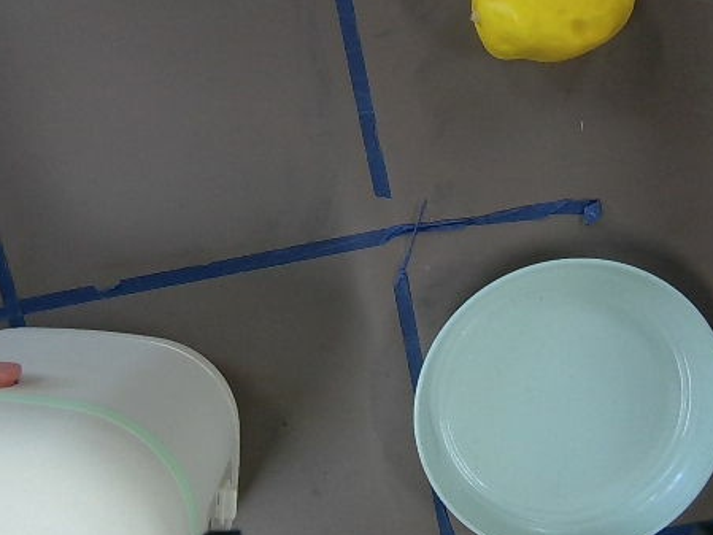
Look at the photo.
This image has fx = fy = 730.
depth of pixel 110,446
Report lengths in centimetres.
32.0 centimetres

Determine whether pixel 667,483 is positioned at a distance of less than 120 centimetres from the camera. Answer yes or no.
yes

Work out which of pixel 640,229 and pixel 196,534 is closer to the camera.
pixel 196,534

Measure the straight-line distance from pixel 108,438 to pixel 667,483. Report lengths in centimetres.
35.4 centimetres

Quick one: depth of pixel 108,438 in centimetres?
32.2 centimetres

Quick sanity check: pixel 605,65 more than 100 centimetres out from the camera? Answer yes or no.
no

Is pixel 399,397 more distant from the camera than 100 centimetres? Answer yes or no.
no

